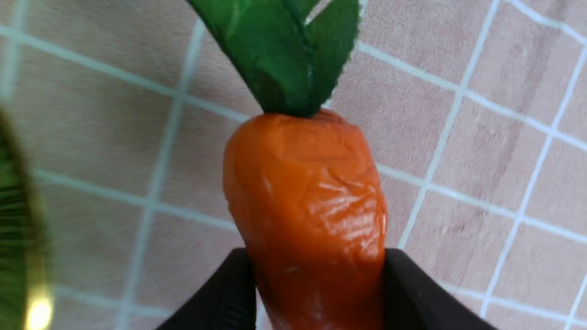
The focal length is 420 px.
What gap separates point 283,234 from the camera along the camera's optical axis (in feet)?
0.297

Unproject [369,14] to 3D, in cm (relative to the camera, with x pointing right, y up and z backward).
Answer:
(2.4, 5.7, -15.1)

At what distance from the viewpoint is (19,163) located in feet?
0.319

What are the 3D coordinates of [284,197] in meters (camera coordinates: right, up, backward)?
(-0.004, -0.005, -0.089)

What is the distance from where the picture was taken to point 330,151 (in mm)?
93

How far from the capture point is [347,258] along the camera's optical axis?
95 millimetres

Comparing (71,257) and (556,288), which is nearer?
(71,257)

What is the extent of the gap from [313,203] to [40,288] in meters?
0.070

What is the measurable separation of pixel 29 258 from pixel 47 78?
0.191ft

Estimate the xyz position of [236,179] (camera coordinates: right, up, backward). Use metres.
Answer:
(-0.015, -0.002, -0.094)

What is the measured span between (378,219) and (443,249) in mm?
91

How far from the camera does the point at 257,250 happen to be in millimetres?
97

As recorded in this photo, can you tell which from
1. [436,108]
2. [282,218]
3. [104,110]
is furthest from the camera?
[436,108]

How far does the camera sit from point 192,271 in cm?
15.1

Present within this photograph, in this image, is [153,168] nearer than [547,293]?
Yes

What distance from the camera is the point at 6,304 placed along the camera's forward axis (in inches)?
4.29

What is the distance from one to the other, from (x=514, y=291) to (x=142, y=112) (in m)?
0.174

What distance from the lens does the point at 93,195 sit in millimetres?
138

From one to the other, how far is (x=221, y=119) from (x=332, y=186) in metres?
0.066

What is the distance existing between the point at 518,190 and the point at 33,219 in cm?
17.7

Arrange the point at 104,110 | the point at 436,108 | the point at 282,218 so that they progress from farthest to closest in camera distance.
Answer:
1. the point at 436,108
2. the point at 104,110
3. the point at 282,218

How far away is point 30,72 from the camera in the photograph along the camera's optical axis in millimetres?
126

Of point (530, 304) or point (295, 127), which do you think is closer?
point (295, 127)
